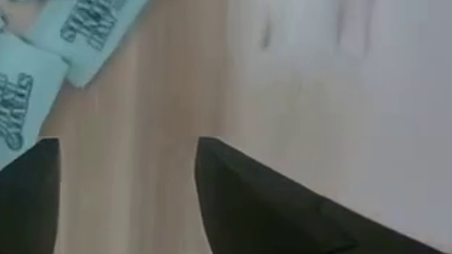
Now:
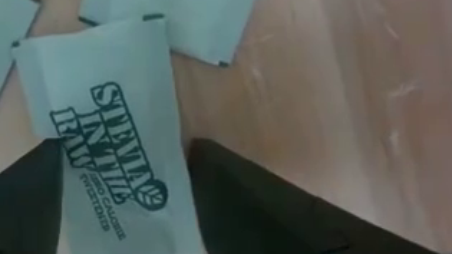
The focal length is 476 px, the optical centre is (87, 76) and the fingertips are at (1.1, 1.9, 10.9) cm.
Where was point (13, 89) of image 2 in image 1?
out of view
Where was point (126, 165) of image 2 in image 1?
[12, 119]
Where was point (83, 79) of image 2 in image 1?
[19, 67]
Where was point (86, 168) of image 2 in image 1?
out of view
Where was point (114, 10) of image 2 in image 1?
[40, 40]
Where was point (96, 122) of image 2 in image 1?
[12, 90]
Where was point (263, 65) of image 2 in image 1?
[99, 96]
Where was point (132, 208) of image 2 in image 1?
[2, 142]
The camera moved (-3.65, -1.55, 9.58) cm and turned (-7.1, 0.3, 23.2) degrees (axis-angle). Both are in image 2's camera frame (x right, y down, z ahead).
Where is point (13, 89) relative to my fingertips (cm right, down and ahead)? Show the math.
Match in image 1: out of view, so can't triangulate
Depth by eye ~ 10.9 cm
Right of the camera = (x - centre x) * depth / focal length = (13 - 87) * 10.9 / 476 = -1.7 cm
Down from the camera = (y - centre y) * depth / focal length = (89 - 76) * 10.9 / 476 = 0.3 cm
Offset = (right, down, depth) - fingertips = (-1.7, 0.3, 10.9) - (1.1, 1.9, 10.9) = (-2.8, -1.6, 0.0) cm
Between the fingers? maybe
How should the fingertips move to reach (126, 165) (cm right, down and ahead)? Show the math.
Match in image 1: (12, 119)
Lens distortion: small
Corrected for the turn = (12, 119) rotated by (7.1, -0.3, -23.2) degrees = (21, 88)
Shift in x = 21 - 126 = -105 px
Pixels from centre = 21 - 87 = -66 px
Depth = (focal length * move right - pixels from centre * move ahead) / shift = (476 * (-3.65) - (-66) * 9.58) / (-105) = (-1737.4 - (-632.28)) / (-105) = -1105.12 / (-105) = 10.5 cm
Right of the camera = (x - centre x) * depth / focal length = (126 - 87) * 10.5 / 476 = 0.9 cm
Down from the camera = (y - centre y) * depth / focal length = (165 - 76) * 10.5 / 476 = 2.0 cm
Offset = (right, down, depth) - fingertips = (0.9, 2.0, 10.5) - (1.1, 1.9, 10.9) = (-0.2, 0.1, -0.4) cm
Between the fingers? yes
